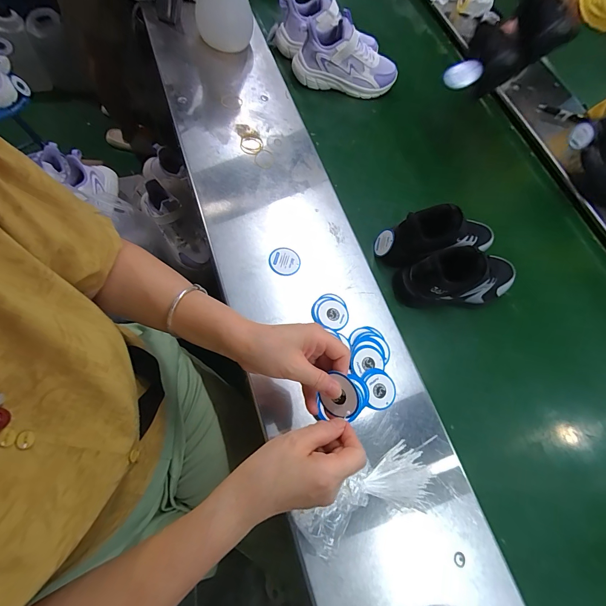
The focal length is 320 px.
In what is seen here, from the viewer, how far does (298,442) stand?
28.2 cm

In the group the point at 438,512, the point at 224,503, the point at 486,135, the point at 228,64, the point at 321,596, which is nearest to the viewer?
the point at 224,503

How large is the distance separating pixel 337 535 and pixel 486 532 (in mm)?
198

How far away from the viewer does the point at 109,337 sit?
11.89 inches

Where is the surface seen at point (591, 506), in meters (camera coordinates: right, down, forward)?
(0.423, 0.299, 0.475)

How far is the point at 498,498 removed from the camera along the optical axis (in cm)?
45.5

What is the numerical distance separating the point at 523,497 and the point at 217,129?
0.76 meters

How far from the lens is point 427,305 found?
21.49 inches

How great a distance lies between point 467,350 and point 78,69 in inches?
70.13

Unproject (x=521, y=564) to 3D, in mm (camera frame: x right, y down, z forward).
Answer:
(288, 343, 426)

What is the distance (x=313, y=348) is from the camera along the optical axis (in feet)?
1.06

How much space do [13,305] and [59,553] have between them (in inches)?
7.37

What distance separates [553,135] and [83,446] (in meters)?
1.15

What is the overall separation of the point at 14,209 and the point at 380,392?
41.9cm

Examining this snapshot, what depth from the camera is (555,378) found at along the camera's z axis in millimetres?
546

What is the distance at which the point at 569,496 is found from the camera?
0.47 metres

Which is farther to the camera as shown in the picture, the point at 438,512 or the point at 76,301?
the point at 438,512

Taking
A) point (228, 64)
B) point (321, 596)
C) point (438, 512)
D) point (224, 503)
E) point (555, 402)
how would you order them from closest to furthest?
point (224, 503), point (321, 596), point (438, 512), point (555, 402), point (228, 64)

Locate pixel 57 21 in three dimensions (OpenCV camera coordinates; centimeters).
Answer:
(-95.4, -109.5, 126.1)

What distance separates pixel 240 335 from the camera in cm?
31.5

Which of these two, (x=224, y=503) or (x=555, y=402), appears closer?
(x=224, y=503)

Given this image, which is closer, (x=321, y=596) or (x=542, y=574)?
(x=321, y=596)

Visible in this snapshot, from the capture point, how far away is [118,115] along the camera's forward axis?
1372 mm
